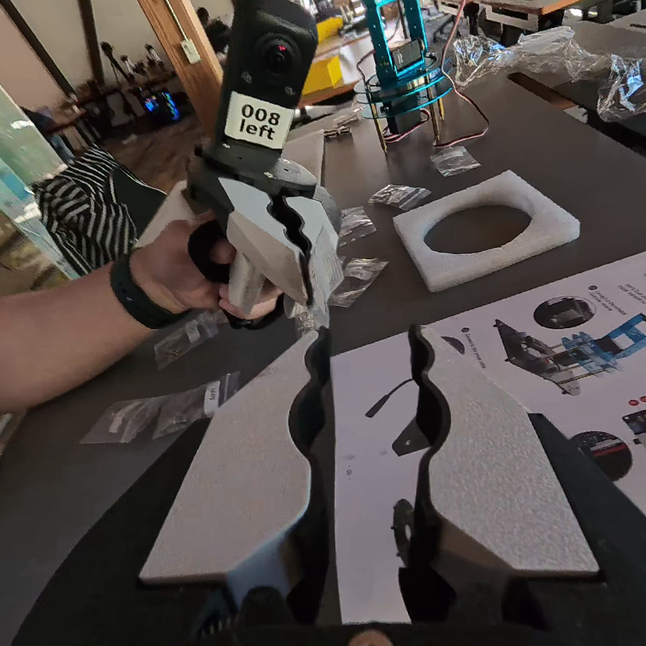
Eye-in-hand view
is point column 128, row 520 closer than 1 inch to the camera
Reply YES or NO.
NO.
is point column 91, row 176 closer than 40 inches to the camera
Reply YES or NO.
NO.
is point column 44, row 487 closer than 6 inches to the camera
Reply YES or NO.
NO.
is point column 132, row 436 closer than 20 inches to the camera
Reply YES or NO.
YES.
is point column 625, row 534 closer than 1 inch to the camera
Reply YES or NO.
NO.
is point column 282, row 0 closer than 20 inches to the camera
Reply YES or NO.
YES.
